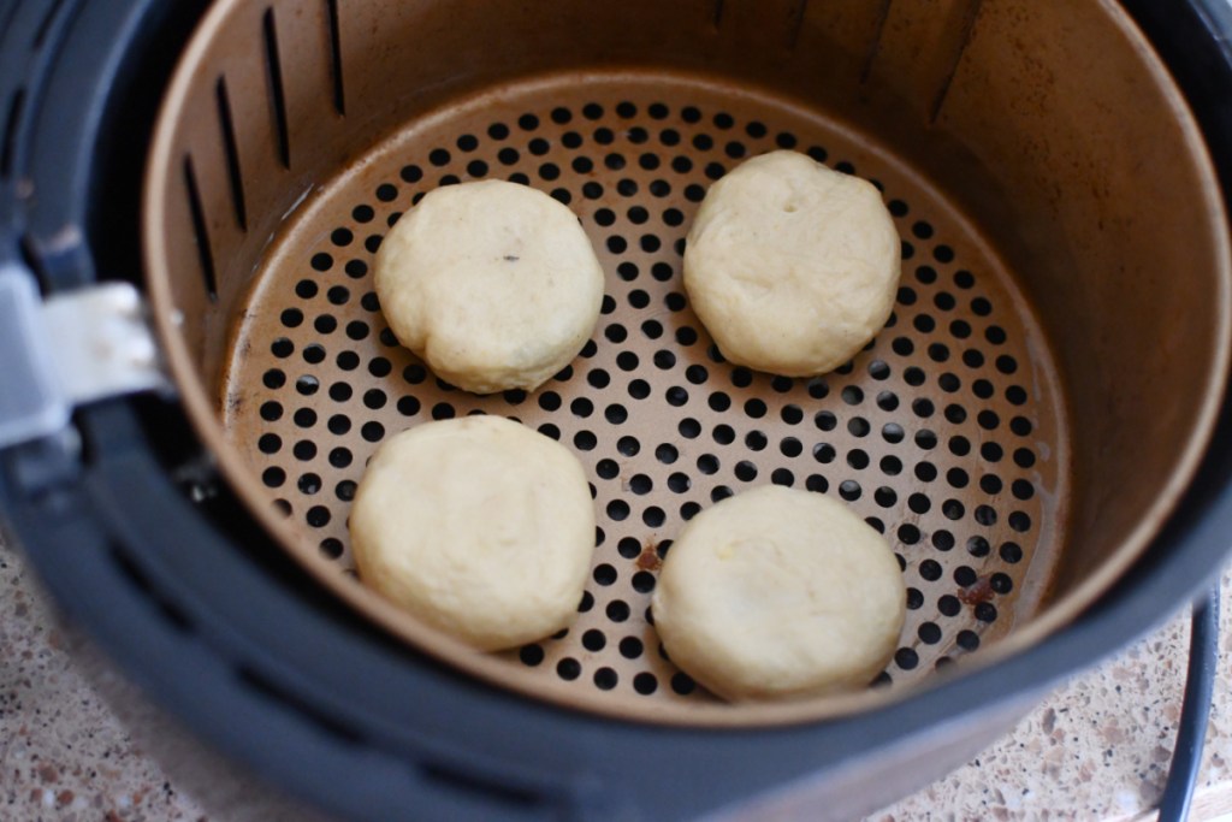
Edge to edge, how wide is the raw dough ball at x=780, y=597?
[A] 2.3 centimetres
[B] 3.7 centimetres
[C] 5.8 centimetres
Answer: [C]
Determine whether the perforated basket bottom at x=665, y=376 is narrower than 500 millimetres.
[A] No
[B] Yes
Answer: [B]
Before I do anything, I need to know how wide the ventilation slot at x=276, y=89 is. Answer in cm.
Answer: 0.3 centimetres.
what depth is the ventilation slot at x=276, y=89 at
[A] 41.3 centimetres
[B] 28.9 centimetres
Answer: [A]
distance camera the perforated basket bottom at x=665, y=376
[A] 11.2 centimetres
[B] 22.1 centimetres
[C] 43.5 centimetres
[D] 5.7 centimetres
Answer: [C]
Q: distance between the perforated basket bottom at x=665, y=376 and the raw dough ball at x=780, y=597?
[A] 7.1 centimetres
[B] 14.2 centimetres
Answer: [A]
